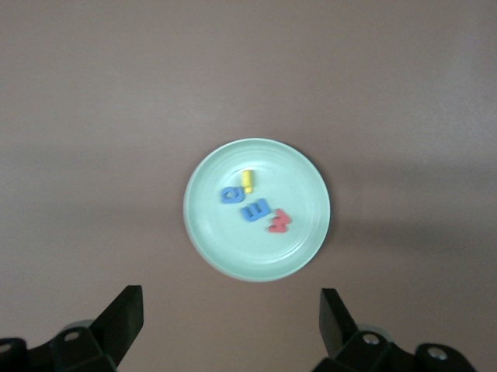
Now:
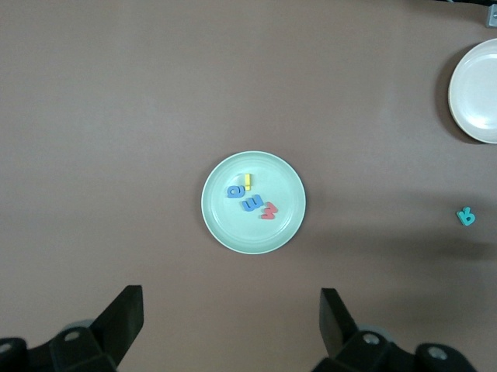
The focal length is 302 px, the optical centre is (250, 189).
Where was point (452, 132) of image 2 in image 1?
out of view
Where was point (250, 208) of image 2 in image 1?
[253, 217]
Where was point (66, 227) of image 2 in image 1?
[37, 238]
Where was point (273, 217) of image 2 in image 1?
[285, 229]
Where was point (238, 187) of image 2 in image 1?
[236, 189]
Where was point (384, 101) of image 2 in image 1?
[458, 51]
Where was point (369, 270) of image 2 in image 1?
[429, 305]
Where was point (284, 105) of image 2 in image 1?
[298, 69]
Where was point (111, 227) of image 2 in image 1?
[86, 239]
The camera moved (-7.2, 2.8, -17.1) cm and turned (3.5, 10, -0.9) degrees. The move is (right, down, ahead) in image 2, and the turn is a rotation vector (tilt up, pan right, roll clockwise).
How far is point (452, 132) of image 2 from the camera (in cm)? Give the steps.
In image 1: out of view, so can't triangulate
Depth by eye ~ 60.5 cm
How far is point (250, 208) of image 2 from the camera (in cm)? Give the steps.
In image 1: (253, 217)
Lens distortion: small
Without the rotation = (253, 217) rotated by (-3.5, -10, 0.9) degrees = (199, 236)
Parallax in x = 199 - 250 = -51 px
Pixels from centre = 199 - 250 = -51 px
Depth = (focal length * move right - pixels from centre * move ahead) / parallax = (302 * (-7.2) - (-51) * (-17.1)) / (-51) = (-2174.4 - 872.1) / (-51) = -3046.5 / (-51) = 59.7 cm
